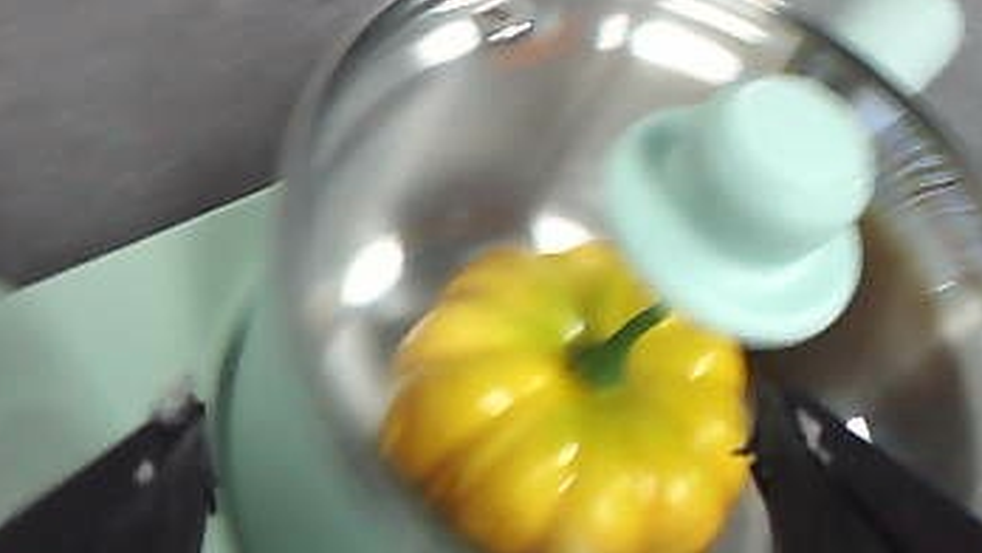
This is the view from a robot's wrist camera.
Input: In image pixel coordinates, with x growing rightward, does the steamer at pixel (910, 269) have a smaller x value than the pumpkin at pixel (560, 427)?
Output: no
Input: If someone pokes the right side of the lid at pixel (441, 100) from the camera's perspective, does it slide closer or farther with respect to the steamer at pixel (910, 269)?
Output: farther
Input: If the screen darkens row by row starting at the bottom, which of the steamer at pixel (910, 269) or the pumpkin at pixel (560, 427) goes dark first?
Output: the pumpkin
